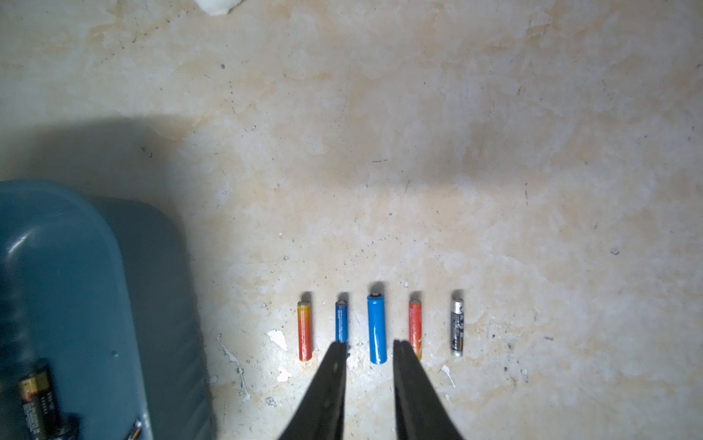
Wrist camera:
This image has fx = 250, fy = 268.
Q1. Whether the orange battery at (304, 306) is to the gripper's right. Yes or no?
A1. no

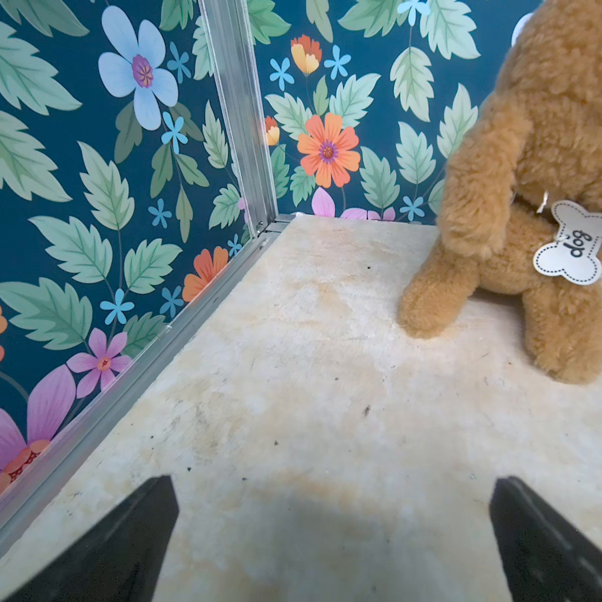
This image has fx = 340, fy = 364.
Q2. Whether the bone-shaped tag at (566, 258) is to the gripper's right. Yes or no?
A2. yes

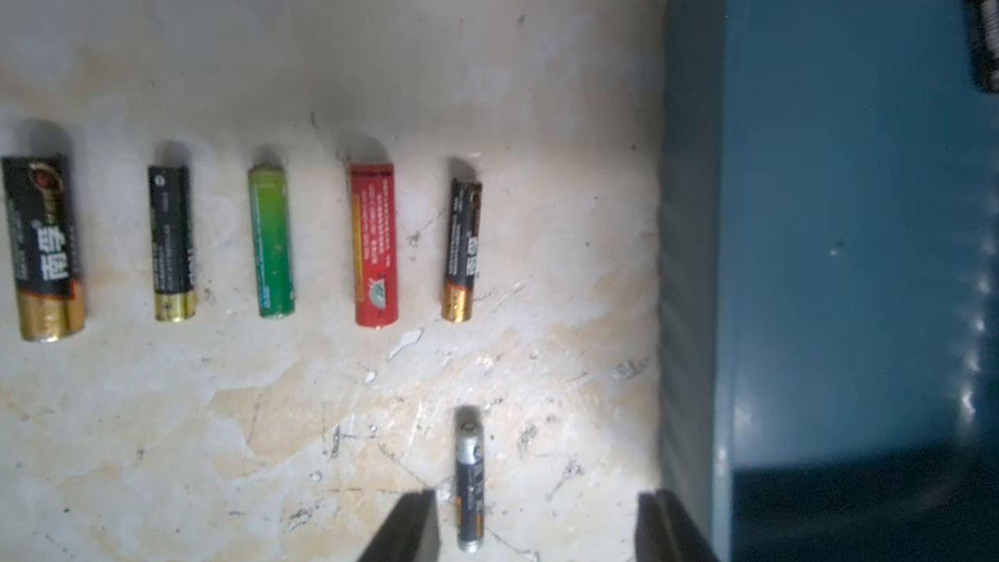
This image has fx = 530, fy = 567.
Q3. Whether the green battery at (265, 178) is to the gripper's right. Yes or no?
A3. no

